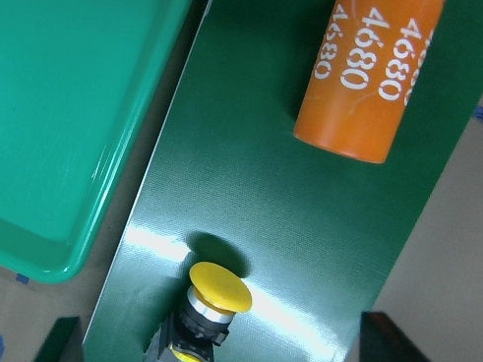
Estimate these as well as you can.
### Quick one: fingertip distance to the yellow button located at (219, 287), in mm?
Approx. 93 mm

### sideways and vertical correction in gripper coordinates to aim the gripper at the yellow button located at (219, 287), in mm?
Right: 8 mm, down: 22 mm

